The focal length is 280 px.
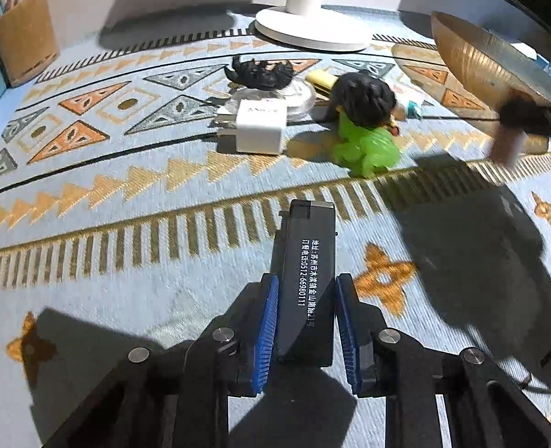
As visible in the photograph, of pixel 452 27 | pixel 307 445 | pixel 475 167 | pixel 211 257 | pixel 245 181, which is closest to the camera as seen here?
pixel 307 445

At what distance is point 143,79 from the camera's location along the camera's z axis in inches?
8.83

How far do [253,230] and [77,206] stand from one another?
0.116 meters

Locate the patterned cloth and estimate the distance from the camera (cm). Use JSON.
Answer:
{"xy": [125, 270], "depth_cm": 12.9}

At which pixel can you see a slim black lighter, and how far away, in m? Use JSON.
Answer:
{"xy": [308, 266], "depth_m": 0.125}

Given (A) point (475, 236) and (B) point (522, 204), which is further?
(B) point (522, 204)

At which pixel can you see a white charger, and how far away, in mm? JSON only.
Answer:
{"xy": [260, 126], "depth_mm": 156}

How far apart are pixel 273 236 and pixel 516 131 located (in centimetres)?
15.8

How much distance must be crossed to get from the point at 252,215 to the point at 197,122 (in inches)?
3.59

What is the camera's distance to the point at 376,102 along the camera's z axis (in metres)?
0.134

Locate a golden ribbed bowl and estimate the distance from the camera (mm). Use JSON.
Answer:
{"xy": [482, 59], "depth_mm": 189}

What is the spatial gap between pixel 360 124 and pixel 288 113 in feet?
0.200

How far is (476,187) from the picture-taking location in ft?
0.584

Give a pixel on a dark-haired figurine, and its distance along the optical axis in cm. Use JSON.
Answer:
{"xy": [366, 98], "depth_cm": 13.4}

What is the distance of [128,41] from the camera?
277mm

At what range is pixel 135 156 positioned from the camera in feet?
0.558

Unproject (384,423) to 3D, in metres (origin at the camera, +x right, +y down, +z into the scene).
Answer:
(0.046, 0.091, 0.097)

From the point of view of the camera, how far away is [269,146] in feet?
0.554

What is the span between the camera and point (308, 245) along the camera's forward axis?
13.1 cm

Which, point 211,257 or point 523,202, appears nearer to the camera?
point 211,257

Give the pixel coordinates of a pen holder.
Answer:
(26, 36)

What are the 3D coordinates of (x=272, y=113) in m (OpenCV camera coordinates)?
(-0.003, -0.065, 0.159)

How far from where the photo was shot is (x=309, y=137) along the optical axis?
0.189 m
